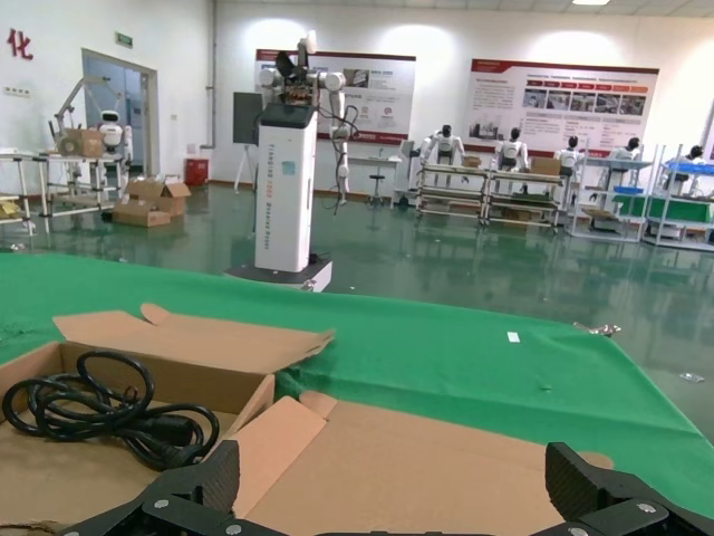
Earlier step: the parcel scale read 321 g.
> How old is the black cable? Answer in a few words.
Can't tell from the photo.
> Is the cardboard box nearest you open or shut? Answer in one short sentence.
The nearest cardboard box is open.
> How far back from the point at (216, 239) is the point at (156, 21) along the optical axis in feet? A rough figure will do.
5 feet.
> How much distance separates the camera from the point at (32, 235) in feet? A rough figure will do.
13 feet.
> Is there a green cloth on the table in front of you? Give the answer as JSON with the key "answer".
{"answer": "yes"}
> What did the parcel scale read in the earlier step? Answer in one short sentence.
The parcel scale read 321 g.
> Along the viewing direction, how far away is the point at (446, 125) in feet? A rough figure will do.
20 feet.
